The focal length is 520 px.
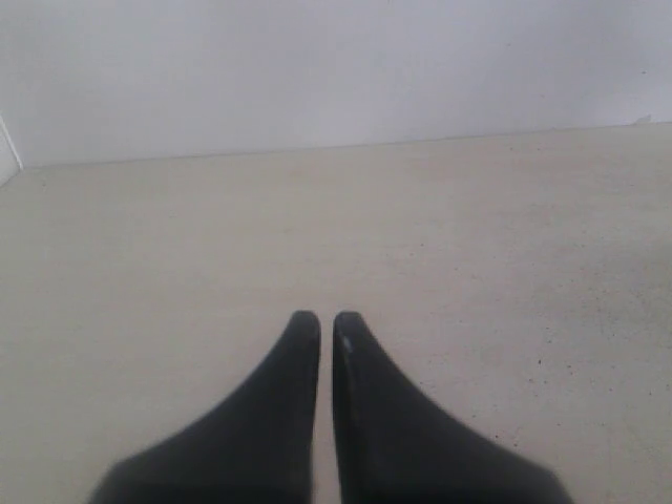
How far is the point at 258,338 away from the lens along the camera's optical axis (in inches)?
15.28

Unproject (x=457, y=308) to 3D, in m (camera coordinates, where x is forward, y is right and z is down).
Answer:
(0.398, 0.095, 0.061)

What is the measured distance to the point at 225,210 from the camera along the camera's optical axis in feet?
1.86

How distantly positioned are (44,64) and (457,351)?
1.939 ft

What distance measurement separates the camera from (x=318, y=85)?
645 millimetres

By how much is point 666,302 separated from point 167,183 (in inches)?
20.91

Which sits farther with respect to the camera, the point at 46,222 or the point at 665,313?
the point at 46,222

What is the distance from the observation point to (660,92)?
63.8 centimetres

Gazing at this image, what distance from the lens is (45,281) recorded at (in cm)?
47.8

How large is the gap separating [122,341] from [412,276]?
236mm

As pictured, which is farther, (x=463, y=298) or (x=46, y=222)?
(x=46, y=222)

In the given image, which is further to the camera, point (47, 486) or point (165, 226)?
point (165, 226)

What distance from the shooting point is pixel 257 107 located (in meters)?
0.66

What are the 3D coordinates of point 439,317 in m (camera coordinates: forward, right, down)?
(0.390, 0.080, 0.067)

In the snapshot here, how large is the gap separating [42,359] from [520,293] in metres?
0.37

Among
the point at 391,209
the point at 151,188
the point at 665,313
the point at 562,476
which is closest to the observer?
the point at 562,476

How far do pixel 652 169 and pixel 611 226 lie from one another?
0.448 ft

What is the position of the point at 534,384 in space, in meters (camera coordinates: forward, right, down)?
(0.329, 0.127, 0.099)

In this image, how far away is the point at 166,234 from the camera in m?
0.53

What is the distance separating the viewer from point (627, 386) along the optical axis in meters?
0.32

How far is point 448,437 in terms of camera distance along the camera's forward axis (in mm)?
71

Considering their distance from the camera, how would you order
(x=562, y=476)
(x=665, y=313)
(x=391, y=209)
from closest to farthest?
(x=562, y=476) < (x=665, y=313) < (x=391, y=209)

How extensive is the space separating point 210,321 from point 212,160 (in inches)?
13.09
